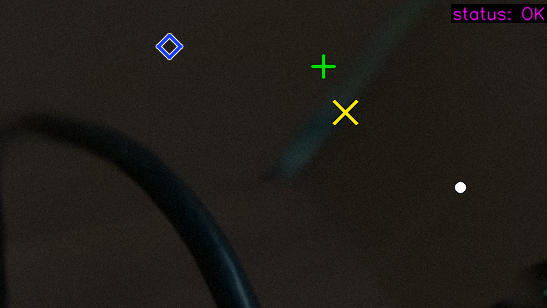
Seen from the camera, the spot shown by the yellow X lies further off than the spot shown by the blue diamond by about 37 centimetres.
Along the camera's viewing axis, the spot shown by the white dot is 93 centimetres out.
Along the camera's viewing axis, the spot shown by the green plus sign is 92 centimetres out.
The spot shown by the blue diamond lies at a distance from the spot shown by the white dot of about 48 centimetres.
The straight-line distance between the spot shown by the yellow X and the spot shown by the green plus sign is 14 centimetres.
